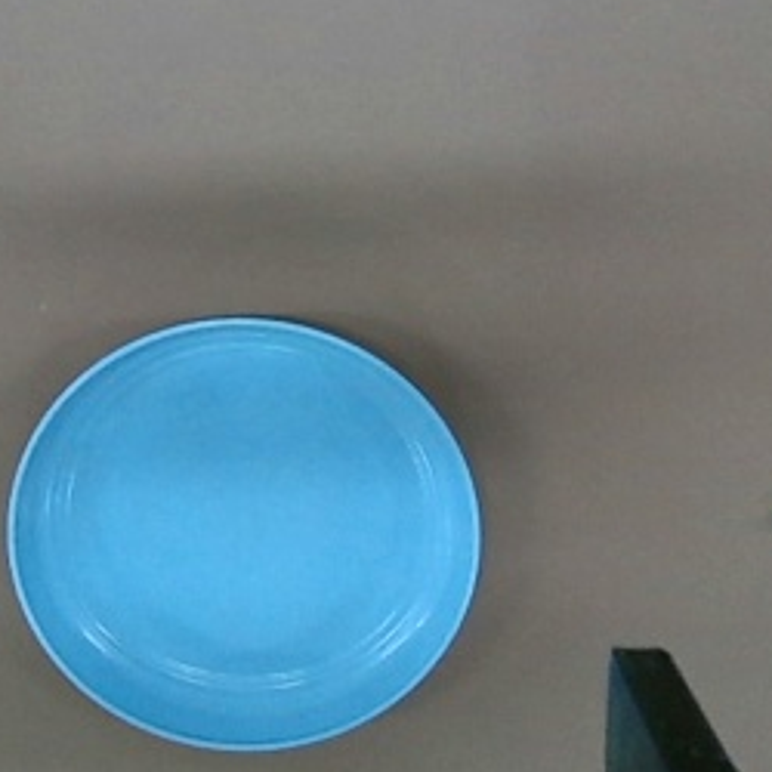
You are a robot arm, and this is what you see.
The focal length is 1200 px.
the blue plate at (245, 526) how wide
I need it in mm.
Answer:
Approx. 196 millimeters
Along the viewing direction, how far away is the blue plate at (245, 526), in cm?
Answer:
Approx. 51.9 centimeters
